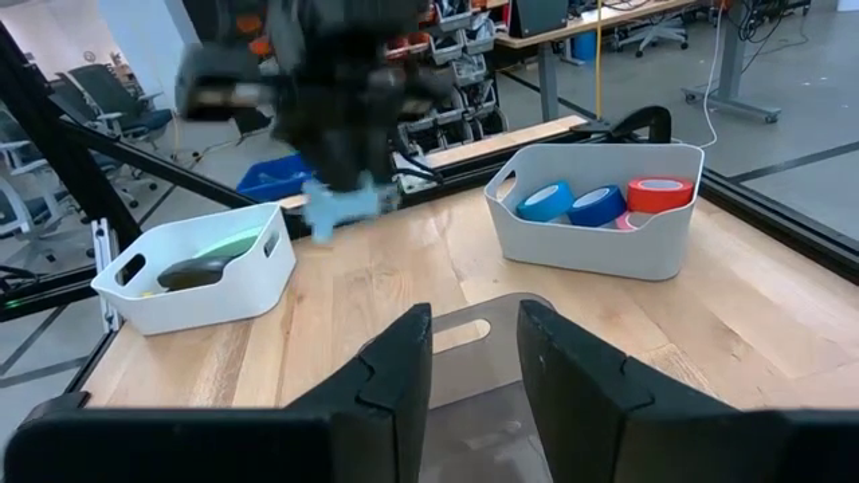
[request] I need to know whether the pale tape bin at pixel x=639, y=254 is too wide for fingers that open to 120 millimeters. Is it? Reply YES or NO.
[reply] YES.
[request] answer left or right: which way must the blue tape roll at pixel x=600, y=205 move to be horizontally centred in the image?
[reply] left
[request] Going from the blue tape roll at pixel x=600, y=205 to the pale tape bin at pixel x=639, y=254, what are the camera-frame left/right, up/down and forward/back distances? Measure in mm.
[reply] right: 8 / down: 50 / back: 69
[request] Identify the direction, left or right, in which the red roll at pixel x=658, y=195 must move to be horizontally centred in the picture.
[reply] left
